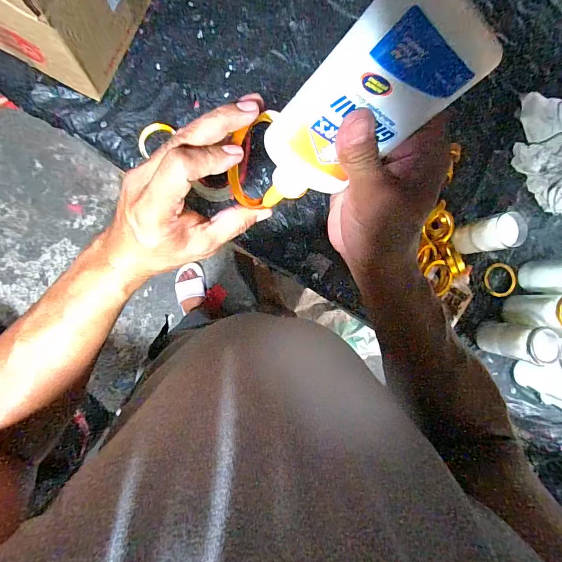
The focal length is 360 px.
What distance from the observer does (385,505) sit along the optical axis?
20.6cm

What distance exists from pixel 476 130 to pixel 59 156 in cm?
127.7

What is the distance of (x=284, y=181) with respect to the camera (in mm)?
269

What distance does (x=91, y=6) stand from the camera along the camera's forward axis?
0.51 meters

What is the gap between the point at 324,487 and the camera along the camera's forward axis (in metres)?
0.20

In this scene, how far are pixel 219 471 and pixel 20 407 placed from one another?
0.20 meters

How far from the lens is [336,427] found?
0.796ft

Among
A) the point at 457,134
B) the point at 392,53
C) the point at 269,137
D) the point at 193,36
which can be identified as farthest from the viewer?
the point at 457,134

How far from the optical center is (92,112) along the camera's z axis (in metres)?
0.63

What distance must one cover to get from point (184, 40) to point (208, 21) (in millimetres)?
58

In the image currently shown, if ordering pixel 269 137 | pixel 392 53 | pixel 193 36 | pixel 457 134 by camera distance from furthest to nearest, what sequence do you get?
pixel 457 134, pixel 193 36, pixel 269 137, pixel 392 53

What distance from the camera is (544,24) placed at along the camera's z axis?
75.0 centimetres

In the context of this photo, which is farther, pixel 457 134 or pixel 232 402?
pixel 457 134

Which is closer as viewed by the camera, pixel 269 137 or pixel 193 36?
pixel 269 137

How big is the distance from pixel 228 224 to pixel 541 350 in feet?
2.13

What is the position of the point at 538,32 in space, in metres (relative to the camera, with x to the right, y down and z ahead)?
(0.540, -0.521, 0.751)

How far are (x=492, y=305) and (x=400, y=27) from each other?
2.374ft

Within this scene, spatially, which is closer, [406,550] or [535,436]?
[406,550]

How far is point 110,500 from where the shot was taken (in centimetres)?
18.6

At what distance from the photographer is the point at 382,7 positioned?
0.575 ft

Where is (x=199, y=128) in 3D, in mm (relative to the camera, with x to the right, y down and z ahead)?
(-53, -99, 235)

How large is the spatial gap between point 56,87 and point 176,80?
0.670 feet

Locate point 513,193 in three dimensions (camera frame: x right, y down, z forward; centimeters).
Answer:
(49.7, -18.5, 76.4)
